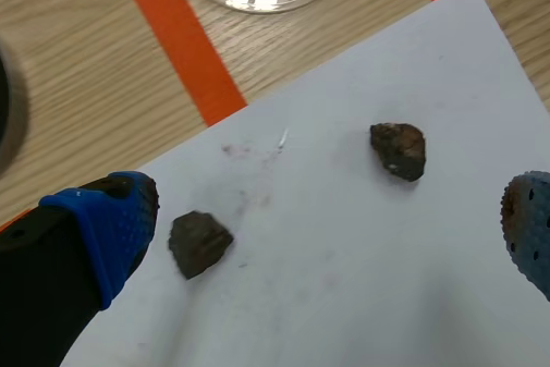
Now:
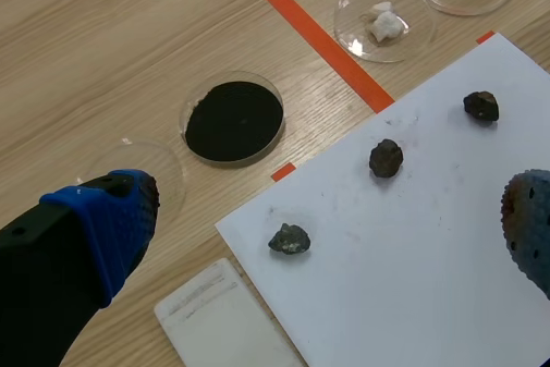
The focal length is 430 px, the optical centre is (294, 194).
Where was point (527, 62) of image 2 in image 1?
[506, 57]
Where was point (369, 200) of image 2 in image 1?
[164, 304]
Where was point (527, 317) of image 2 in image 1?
out of view
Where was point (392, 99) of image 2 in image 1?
[242, 99]
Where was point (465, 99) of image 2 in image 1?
[373, 130]
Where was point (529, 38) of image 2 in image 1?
[524, 4]
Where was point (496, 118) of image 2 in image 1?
[417, 176]
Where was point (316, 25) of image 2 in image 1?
out of view
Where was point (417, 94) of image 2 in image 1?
[292, 94]
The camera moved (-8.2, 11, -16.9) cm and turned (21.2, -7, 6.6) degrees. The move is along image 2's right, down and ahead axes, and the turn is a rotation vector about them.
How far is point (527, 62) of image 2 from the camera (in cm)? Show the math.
Match in image 1: (506, 57)
Lens distortion: small
Without the rotation = (506, 57) rotated by (-21.2, 7, -6.6) degrees = (553, 190)
Disparity in y = 190 - 62 = 128 px
Pixels from centre = 190 - 194 = -4 px
Depth = (focal length * move down - pixels from centre * move ahead) / disparity = (430 * 11 - (-4) * (-16.9)) / 128 = (4730 - 67.6) / 128 = 4662.4 / 128 = 36.4 cm
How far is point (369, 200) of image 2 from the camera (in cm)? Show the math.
Match in image 1: (164, 304)
Lens distortion: small
Without the rotation = (164, 304) rotated by (-21.2, 7, -6.6) degrees = (226, 509)
Disparity in y = 509 - 200 = 309 px
Pixels from centre = 509 - 194 = 315 px
Depth = (focal length * move down - pixels from centre * move ahead) / disparity = (430 * 11 - 315 * (-16.9)) / 309 = (4730 - (-5323.5)) / 309 = 10053.5 / 309 = 32.5 cm
